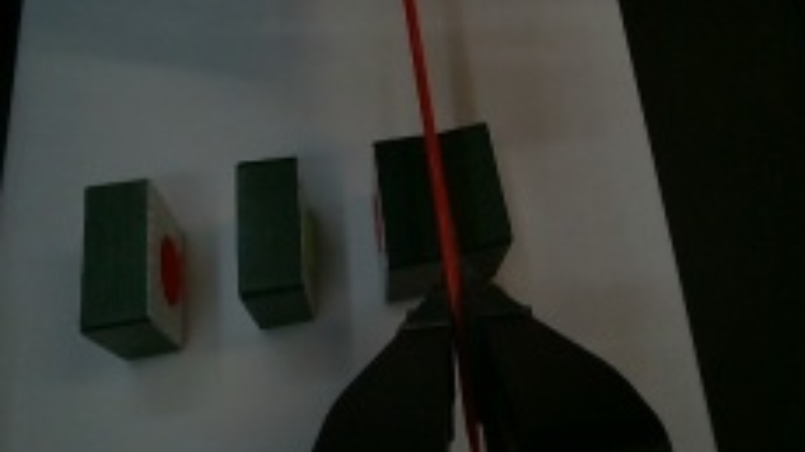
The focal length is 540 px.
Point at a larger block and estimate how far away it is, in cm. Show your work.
Location: (131, 271)
Opposite edges: (82, 269), (183, 269)
Apparent size = 183 − 82 = 101 px
True size ≈ 3.2 cm
Depth = focal length × true size / apparent size = 540 × 3.2 / 101 = 17.1 cm
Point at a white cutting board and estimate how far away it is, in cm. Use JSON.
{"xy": [190, 15], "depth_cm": 23.1}
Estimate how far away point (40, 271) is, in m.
0.19
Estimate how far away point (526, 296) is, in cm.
20.8
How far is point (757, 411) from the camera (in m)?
0.20
